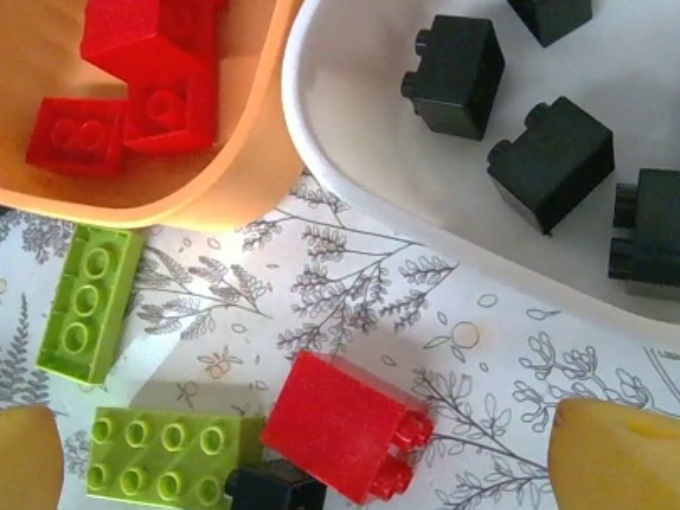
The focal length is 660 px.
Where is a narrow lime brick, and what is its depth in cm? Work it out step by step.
Location: (175, 460)
Edge pixels: (172, 507), (178, 413)
Span in the image = sqrt((178 - 172)^2 + (507 - 413)^2) = 94 px
True span ≈ 3.1 cm
Depth = focal length * true span / span in the image = 660 * 3.1 / 94 = 21.8 cm
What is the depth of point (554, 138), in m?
0.191
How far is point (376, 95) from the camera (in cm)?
23.6
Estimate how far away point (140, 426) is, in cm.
23.9
